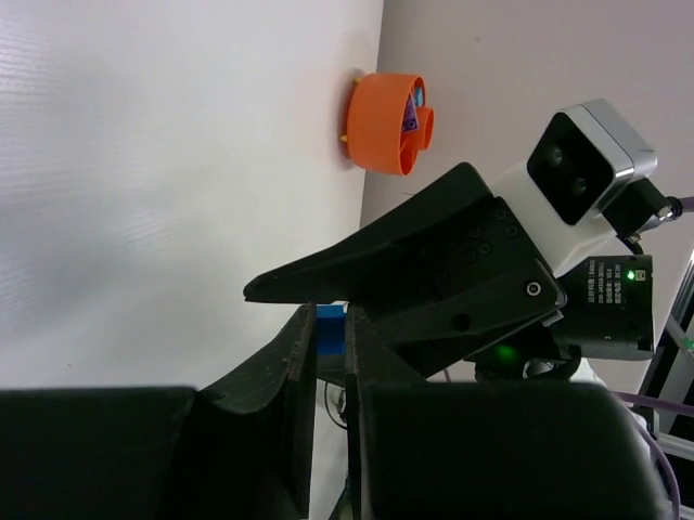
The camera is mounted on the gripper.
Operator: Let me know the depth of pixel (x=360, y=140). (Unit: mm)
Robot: About 612 mm.
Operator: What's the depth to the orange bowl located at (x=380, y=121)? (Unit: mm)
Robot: About 589 mm.
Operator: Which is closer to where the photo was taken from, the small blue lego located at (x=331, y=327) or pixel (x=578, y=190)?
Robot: The small blue lego located at (x=331, y=327).
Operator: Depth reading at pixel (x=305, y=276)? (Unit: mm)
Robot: About 192 mm.
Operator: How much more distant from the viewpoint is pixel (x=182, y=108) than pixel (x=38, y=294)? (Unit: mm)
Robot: About 76 mm.
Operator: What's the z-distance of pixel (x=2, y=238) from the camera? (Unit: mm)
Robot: About 228 mm.
